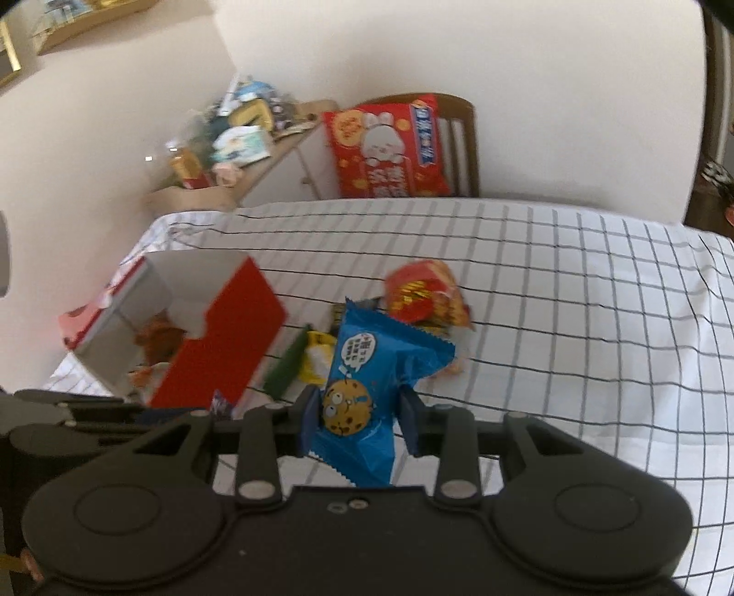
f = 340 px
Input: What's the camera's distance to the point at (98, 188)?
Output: Approximately 65.0 cm.
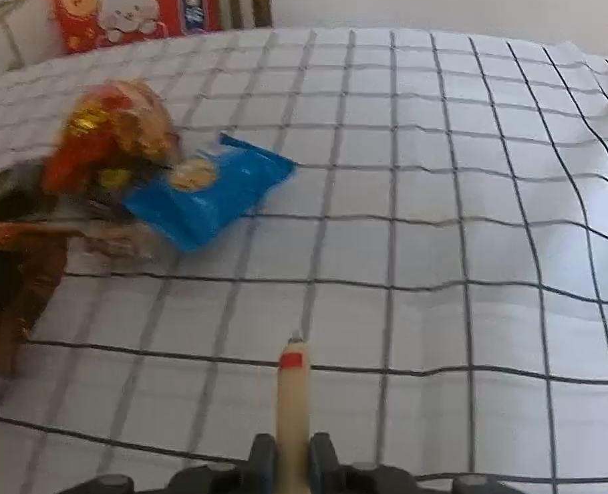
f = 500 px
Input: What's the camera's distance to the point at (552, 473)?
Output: Approximately 16.6 cm.
